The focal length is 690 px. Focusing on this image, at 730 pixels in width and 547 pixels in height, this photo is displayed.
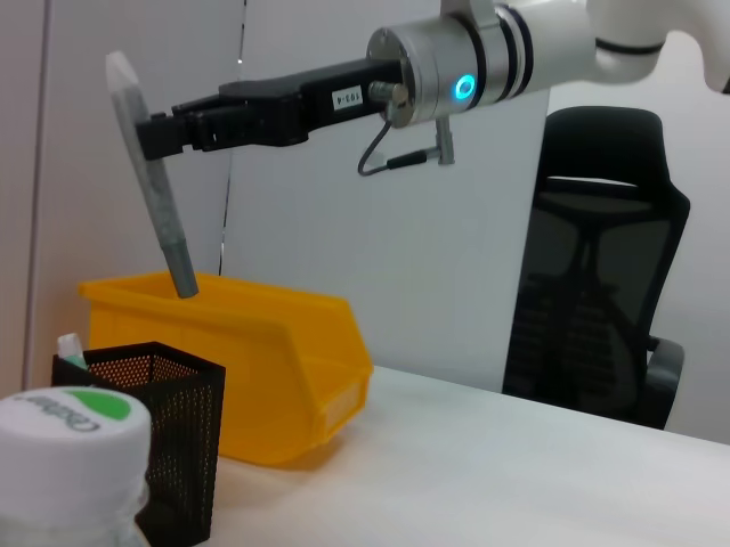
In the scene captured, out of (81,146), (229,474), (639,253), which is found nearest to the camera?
(229,474)

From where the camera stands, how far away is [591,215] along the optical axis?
1.854m

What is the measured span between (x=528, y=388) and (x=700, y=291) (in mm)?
991

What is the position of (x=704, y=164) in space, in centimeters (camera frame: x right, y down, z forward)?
(118.8, -38.4, 240.3)

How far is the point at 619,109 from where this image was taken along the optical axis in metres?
1.793

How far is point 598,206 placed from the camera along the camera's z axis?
1.843 m

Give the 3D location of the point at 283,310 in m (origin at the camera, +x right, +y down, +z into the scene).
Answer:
(-0.069, 0.032, 0.649)

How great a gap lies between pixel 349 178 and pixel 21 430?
784 mm

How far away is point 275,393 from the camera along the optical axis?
526mm

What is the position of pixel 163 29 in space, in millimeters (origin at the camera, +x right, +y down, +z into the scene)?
(-195, -250, 707)

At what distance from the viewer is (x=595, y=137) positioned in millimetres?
1808

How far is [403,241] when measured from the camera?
88.5 centimetres

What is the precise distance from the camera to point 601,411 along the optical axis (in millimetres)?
1805

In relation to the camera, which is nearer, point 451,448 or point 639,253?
point 451,448

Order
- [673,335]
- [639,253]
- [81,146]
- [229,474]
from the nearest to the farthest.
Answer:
[229,474] → [81,146] → [639,253] → [673,335]

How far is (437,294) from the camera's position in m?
0.879

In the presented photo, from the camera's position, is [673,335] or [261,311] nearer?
[261,311]

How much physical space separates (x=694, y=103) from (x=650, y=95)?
5.58 inches

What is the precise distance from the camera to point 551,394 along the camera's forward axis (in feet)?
6.111

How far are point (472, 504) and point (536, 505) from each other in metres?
0.053

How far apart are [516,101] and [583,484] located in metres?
0.454

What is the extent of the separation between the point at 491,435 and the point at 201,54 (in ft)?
1.730
